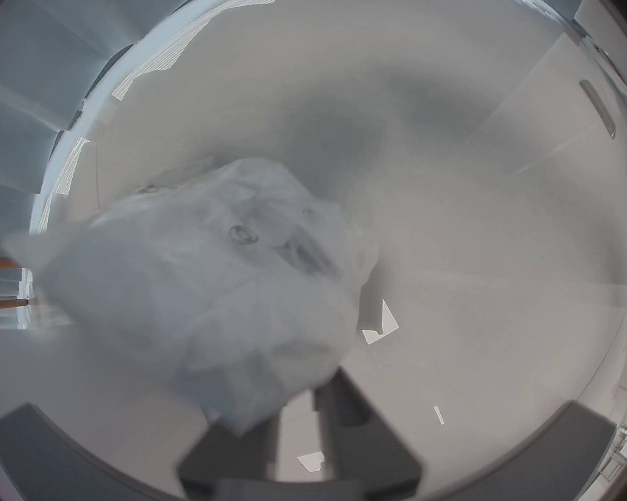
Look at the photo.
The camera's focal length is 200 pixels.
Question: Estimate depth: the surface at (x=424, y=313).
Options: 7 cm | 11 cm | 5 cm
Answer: 11 cm

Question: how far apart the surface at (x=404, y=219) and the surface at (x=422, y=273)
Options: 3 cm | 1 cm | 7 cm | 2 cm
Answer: 3 cm

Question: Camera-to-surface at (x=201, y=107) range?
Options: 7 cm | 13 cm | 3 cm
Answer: 13 cm

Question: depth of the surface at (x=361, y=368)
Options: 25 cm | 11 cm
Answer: 11 cm

